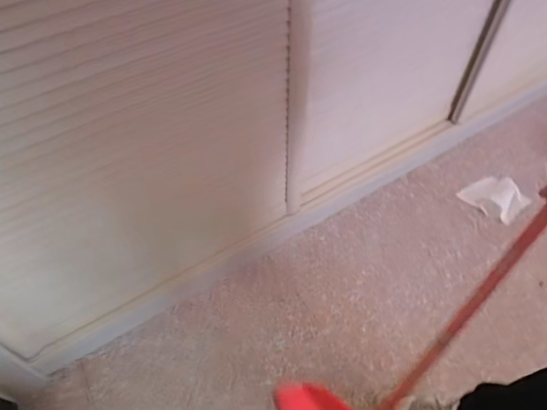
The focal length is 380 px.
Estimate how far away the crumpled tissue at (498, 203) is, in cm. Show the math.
Edge pixels: (471, 183), (511, 223)
Physical size ≈ 18.7 cm
Apparent size = √((511 − 471)² + (223 − 183)²) = 57 px
Depth = focal length × physical size ÷ apparent size = 380 × 18.7 ÷ 57 = 124.7 cm
